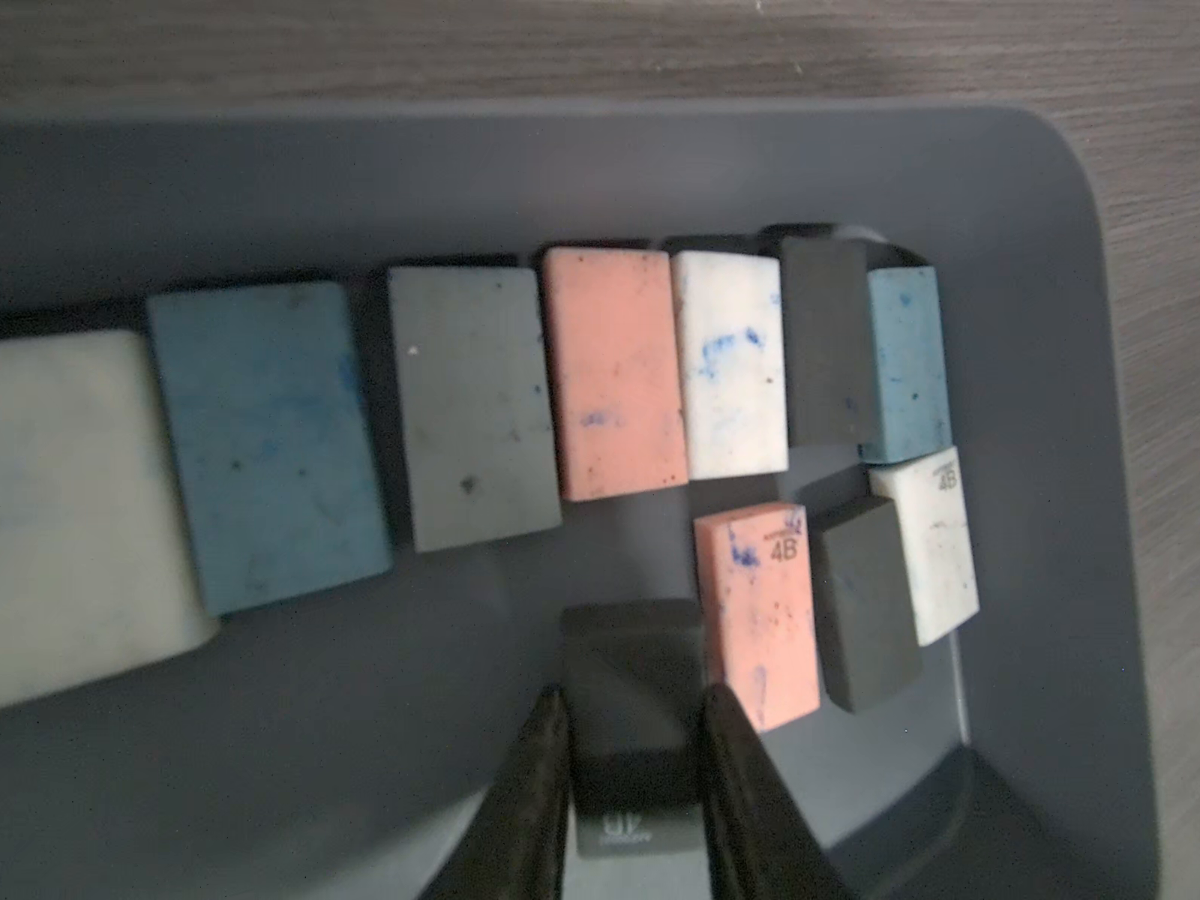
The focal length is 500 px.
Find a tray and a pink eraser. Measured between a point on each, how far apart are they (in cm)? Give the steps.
Tray: pixel (1063, 391), depth ≈ 11.7 cm
Pink eraser: pixel (755, 616), depth ≈ 10.8 cm
Difference in the image plane ≈ 8.7 cm
Depth difference = 11.7 - 10.8 = 0.9 cm
Total distance = √(difference in the image plane² + depth difference²) = √(8.7² + 0.9²) = 8.7 cm
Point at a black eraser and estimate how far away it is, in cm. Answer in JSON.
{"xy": [630, 662], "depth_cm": 8.2}
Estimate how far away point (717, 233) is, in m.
0.109
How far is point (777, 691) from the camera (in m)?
0.111
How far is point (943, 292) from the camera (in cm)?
13.1
